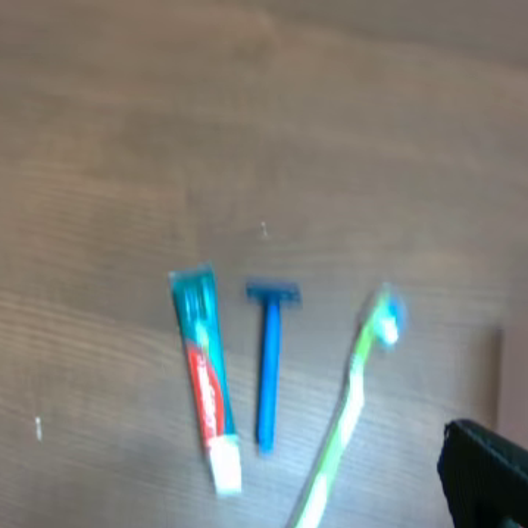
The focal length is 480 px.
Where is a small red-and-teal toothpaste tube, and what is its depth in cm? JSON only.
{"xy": [190, 281], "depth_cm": 34.7}
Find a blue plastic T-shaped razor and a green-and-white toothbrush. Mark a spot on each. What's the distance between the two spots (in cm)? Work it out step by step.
Blue plastic T-shaped razor: pixel (275, 293), depth: about 35.2 cm
Green-and-white toothbrush: pixel (383, 325), depth: about 34.3 cm
Difference in the image plane: about 7.9 cm
Depth difference = 35.2 - 34.3 = 0.9 cm
Total distance = sqrt(difference in the image plane^2 + depth difference^2) = sqrt(7.9^2 + 0.9^2) = 8.0 cm
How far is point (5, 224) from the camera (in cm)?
37.4
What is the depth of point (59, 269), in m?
0.36
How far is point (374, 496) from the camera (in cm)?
29.8
